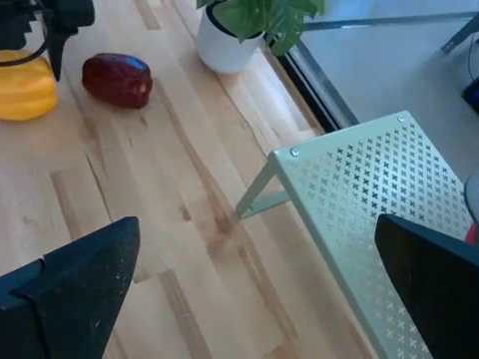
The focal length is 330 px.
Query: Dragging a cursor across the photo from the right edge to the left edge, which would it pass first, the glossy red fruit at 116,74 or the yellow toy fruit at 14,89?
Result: the glossy red fruit
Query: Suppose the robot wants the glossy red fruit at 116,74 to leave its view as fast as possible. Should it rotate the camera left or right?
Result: right
